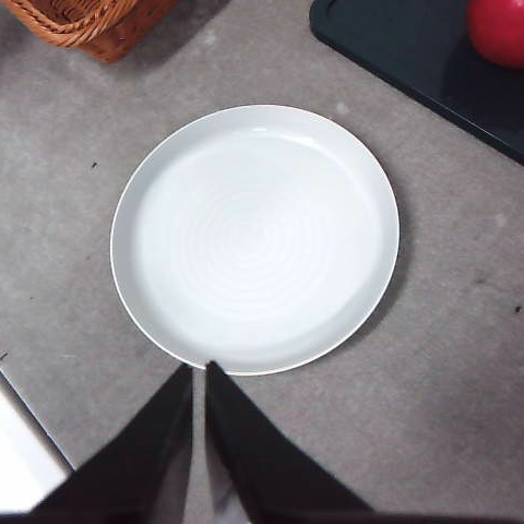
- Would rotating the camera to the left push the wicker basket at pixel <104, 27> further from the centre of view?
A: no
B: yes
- A
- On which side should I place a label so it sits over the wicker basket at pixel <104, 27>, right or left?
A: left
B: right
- A
